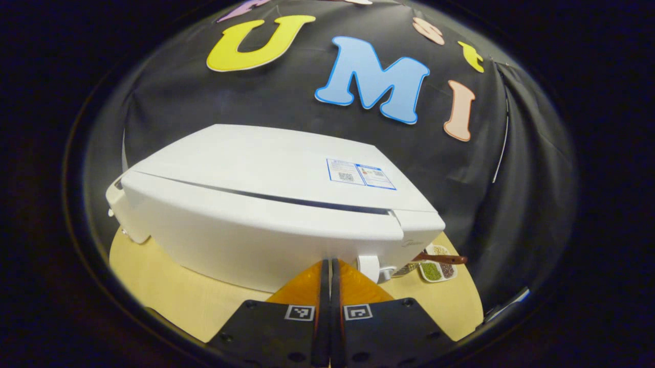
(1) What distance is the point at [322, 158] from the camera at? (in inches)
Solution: 9.3
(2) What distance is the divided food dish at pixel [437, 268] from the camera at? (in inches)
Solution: 15.0
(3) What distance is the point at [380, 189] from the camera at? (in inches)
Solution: 7.6
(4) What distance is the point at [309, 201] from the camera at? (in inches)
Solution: 5.8
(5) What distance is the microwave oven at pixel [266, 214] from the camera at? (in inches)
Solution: 4.8
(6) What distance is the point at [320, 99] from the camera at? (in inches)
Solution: 15.9
